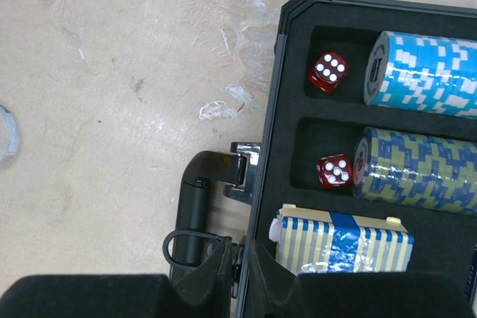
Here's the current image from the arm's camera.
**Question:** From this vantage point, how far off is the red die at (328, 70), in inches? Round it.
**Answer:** ~7 inches.

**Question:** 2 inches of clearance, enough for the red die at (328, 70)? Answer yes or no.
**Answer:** Yes.

